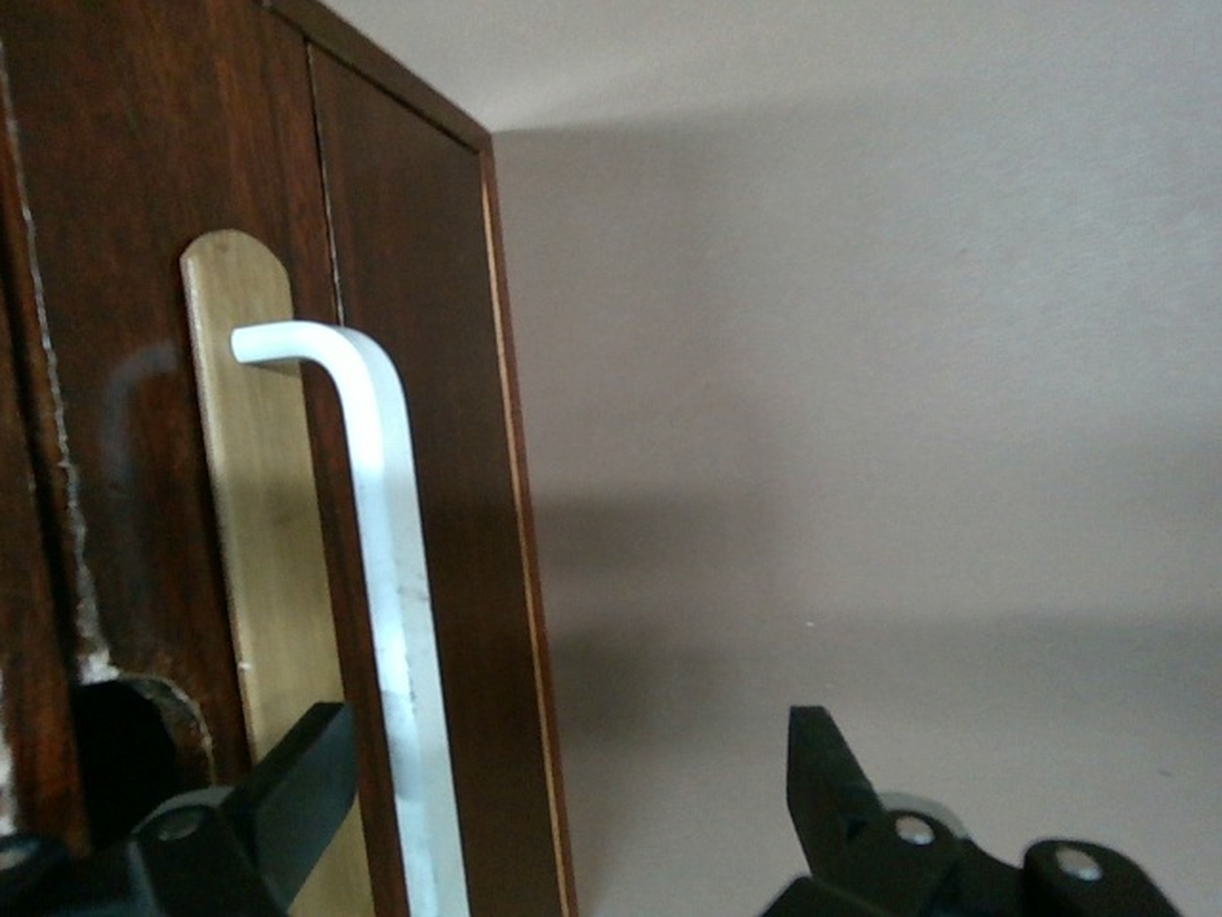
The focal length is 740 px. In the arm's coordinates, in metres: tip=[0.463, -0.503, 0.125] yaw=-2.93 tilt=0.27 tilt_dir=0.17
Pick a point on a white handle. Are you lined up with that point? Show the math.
White handle: at (354, 362)
Where the gripper would land: (683, 595)
Error right in the picture ≈ -0.033 m
Error up in the picture ≈ 0.085 m
Picture right, in the arm's axes = (cos(yaw), sin(yaw)) = (cos(-2.93), sin(-2.93)) = (-0.978, -0.210)
Picture up, in the arm's axes = (-sin(yaw), cos(yaw)) = (0.210, -0.978)
Move = error right · picture right + error up · picture up = -0.033 · (-0.978, -0.210) + 0.085 · (0.210, -0.978) = (0.050, -0.076) m
New position = tip + move = (0.463, -0.503) + (0.050, -0.076) = (0.513, -0.579) m
Length of the move = √(0.050² + (-0.076)²) = 0.091 m
Lined up (within 0.02 m)? 0.091 ≥ 0.02, so no
